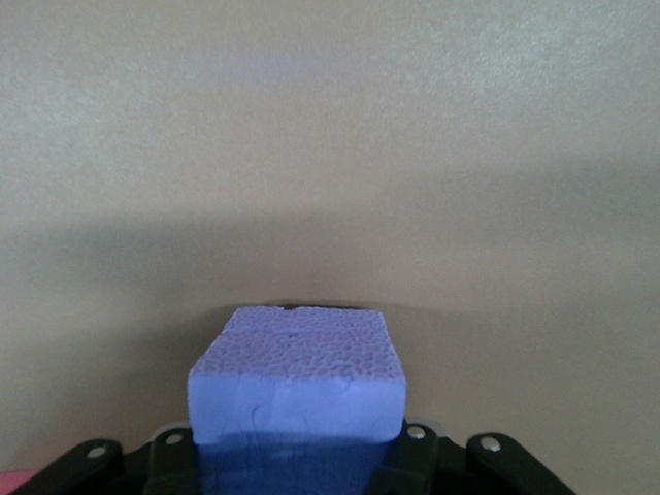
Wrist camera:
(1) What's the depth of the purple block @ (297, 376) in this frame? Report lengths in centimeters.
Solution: I'd say 10.1 cm.
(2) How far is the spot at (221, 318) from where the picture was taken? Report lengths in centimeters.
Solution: Its depth is about 17.6 cm.
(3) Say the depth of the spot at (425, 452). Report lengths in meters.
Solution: 0.105 m from the camera.
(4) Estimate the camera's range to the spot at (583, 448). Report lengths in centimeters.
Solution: The spot at (583, 448) sits about 18.5 cm away.
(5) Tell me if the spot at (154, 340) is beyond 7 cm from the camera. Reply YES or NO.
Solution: YES
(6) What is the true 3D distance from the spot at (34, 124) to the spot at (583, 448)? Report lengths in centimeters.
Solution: roughly 27.9 cm
